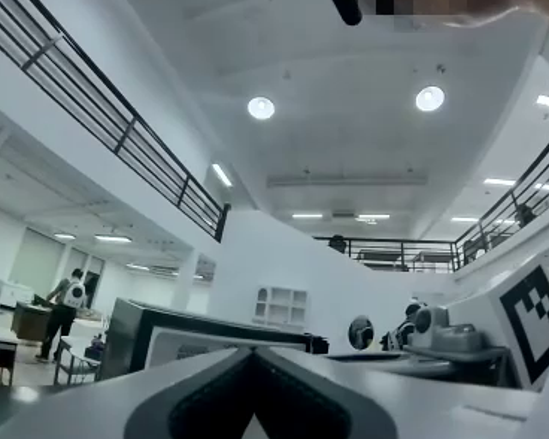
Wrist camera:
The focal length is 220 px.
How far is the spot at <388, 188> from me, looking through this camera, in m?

The camera is 7.095 m from the spot at <388, 188>.

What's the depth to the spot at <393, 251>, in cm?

About 599.9 cm.

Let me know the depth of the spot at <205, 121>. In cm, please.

I'd estimate 454.7 cm.

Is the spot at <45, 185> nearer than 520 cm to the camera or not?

yep

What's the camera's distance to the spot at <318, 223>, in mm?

Roughly 9260 mm.

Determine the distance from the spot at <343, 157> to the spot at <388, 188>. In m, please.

About 2.071 m, straight-line.

